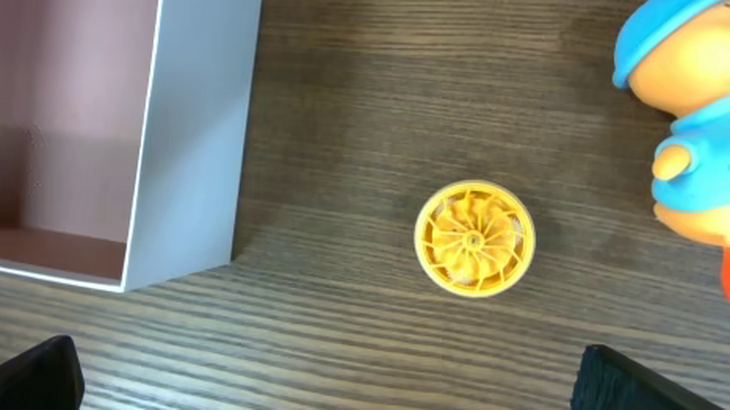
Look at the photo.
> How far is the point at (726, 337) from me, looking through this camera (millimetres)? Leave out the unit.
231
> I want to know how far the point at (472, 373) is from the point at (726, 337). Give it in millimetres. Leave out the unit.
110
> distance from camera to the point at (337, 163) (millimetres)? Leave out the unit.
262
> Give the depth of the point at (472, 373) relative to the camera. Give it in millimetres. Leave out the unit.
251
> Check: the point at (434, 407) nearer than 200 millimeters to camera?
no
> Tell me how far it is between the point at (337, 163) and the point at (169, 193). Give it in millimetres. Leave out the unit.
88
